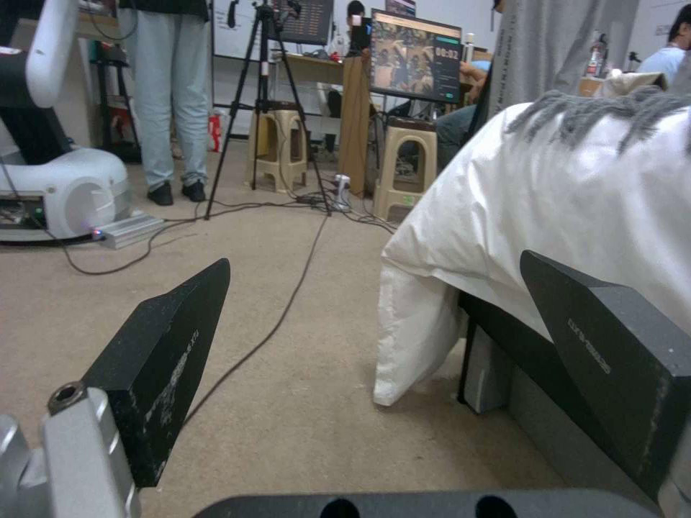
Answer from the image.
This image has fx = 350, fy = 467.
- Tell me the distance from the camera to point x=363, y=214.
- The distance from the camera to point x=363, y=214 comes out to 2.10 m.
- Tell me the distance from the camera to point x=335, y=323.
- The distance from the camera to point x=335, y=323 comes out to 1.10 m.
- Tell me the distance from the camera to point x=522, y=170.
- The distance from the camera to point x=522, y=170 comes out to 0.55 m.
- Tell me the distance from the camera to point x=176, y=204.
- The distance from the camera to point x=176, y=204 comes out to 1.90 m.
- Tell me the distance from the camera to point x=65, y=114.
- The distance from the camera to point x=65, y=114 comes out to 2.17 m.
